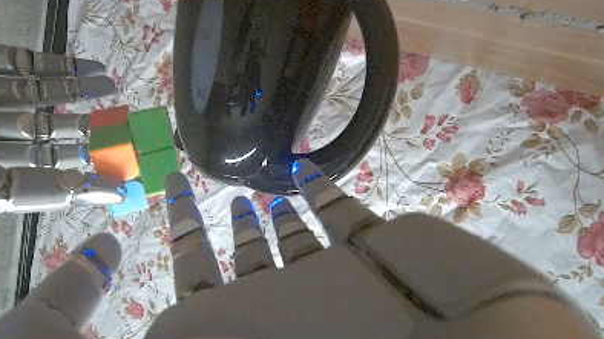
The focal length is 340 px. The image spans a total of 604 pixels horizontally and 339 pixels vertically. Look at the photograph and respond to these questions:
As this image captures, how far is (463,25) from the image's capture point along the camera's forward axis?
420 millimetres

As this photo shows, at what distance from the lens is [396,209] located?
625mm

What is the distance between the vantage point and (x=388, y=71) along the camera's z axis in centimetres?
28.7

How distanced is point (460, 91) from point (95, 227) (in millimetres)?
816

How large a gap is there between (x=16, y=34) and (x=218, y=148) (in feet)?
2.476

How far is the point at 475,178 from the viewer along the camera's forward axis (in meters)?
0.597

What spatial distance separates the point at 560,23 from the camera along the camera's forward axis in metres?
0.359

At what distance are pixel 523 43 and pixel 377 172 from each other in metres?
0.262

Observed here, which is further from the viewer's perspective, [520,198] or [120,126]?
[520,198]

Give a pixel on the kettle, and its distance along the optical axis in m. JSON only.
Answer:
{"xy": [265, 43], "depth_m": 0.264}

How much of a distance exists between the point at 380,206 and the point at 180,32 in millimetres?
454

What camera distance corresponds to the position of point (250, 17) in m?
0.256

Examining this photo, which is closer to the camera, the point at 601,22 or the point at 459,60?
the point at 601,22

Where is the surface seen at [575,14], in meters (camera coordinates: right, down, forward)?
(0.219, -0.115, 0.333)

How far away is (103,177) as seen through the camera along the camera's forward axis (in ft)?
0.612

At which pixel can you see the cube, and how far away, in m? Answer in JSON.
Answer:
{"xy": [132, 157], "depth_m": 0.194}

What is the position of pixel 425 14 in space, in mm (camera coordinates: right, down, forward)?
(131, -156, 419)

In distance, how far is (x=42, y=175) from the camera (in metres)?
0.160

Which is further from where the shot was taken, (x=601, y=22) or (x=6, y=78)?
(x=601, y=22)
